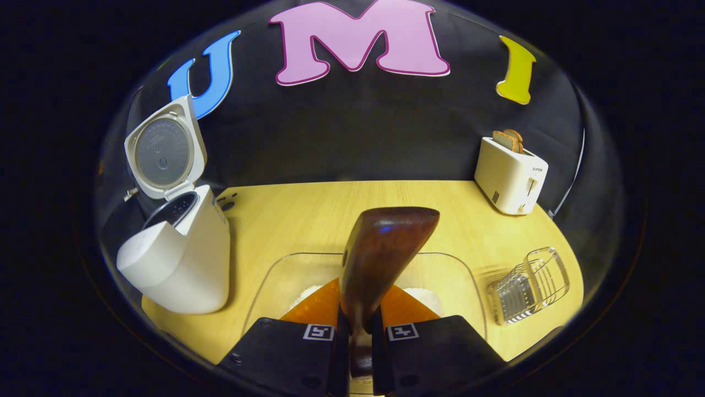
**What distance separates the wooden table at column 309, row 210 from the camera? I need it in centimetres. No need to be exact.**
Estimated at 42 centimetres.

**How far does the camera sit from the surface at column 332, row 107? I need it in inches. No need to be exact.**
Roughly 13 inches.

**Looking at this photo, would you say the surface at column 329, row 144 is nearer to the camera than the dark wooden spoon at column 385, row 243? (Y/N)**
N

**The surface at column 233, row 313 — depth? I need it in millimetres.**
It's 189 millimetres away.

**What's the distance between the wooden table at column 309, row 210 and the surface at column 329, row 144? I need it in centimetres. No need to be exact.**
~19 centimetres

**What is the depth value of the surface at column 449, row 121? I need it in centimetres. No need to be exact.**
Depth: 33 centimetres.

